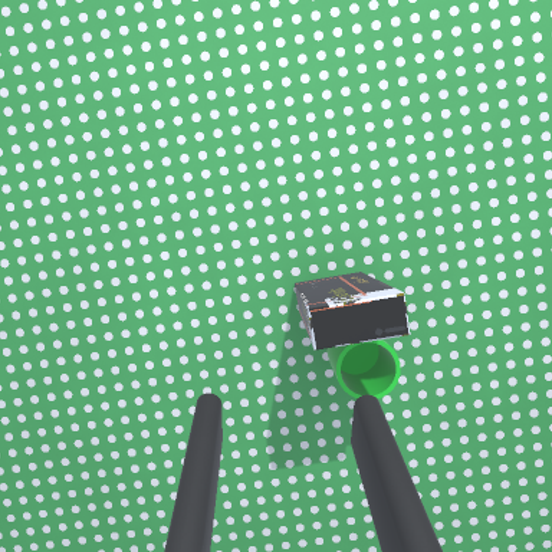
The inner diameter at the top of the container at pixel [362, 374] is 2.7 cm.
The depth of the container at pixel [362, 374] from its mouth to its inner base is 3.2 cm.
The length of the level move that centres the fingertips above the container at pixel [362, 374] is 4.4 cm.
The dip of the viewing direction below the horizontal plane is 84°.
